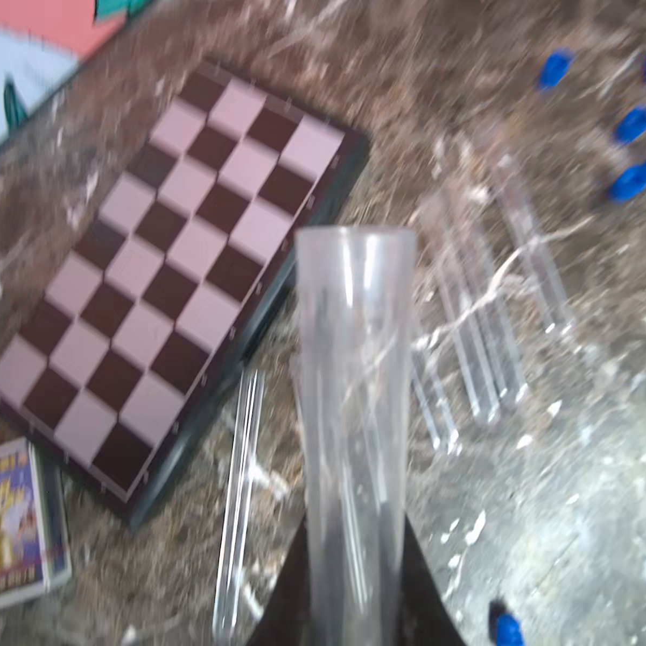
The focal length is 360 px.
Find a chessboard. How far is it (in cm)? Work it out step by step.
Pixel: (112, 375)
Edge pixels: (59, 461), (297, 101)
Size in the image = sqrt((297 - 59)**2 + (461 - 101)**2) = 432 px
Actual size ~ 27.1 cm
Depth = focal length * actual size / size in the image = 360 * 27.1 / 432 = 22.6 cm
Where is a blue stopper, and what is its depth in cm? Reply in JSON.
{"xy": [640, 117], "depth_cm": 24.1}
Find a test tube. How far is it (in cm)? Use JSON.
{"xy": [252, 384], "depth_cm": 25.2}
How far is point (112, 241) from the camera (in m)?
0.250
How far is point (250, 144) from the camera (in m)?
0.254
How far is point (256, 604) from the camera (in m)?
0.227
